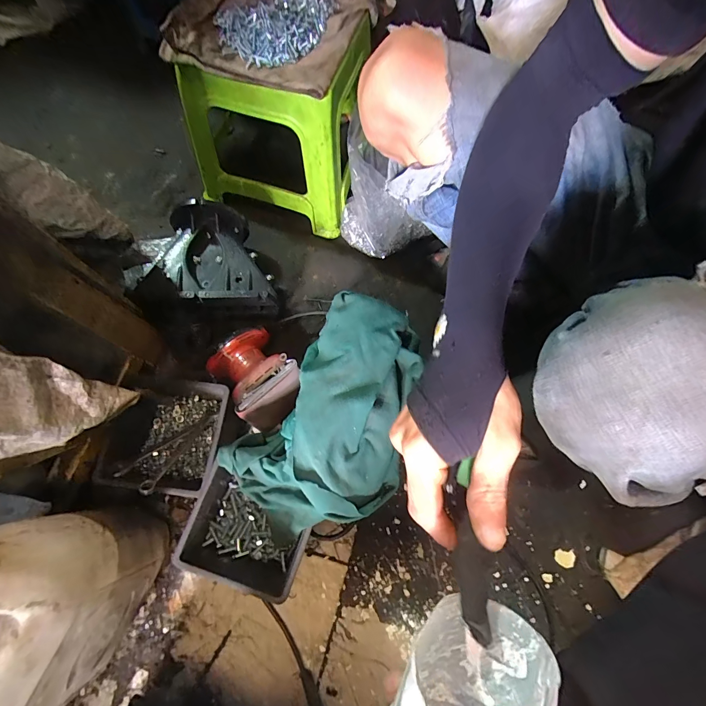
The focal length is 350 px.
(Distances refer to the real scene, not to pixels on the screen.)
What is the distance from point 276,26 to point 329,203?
0.793ft

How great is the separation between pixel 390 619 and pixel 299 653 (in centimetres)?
12.5

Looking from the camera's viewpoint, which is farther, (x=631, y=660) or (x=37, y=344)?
(x=37, y=344)

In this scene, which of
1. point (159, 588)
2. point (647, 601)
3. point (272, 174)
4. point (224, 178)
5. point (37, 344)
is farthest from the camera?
point (272, 174)

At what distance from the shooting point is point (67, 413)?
0.345 m

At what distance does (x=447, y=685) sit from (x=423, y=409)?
0.584 feet

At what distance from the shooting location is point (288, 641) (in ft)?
1.513

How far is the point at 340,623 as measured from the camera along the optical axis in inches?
18.35

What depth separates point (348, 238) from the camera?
27.09 inches

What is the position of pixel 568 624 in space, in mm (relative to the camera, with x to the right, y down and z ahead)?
(288, 363, 470)

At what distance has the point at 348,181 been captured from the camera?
666 mm

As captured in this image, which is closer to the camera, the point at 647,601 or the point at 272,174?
the point at 647,601

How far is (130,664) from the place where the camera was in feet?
1.468

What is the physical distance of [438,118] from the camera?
342mm

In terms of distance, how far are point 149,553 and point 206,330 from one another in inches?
12.13

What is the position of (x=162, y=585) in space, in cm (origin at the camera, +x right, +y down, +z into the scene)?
(-25.7, 31.4, 47.5)

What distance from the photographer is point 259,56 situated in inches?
19.05

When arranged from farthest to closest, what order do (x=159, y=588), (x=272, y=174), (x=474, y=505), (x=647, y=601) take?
(x=272, y=174) → (x=159, y=588) → (x=647, y=601) → (x=474, y=505)

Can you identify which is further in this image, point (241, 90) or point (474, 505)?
point (241, 90)

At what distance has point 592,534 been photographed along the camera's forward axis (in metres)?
0.511

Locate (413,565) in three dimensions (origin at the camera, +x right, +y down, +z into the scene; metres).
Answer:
(0.084, 0.295, 0.487)

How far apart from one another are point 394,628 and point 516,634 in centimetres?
32.1

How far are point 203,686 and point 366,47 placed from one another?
966 millimetres
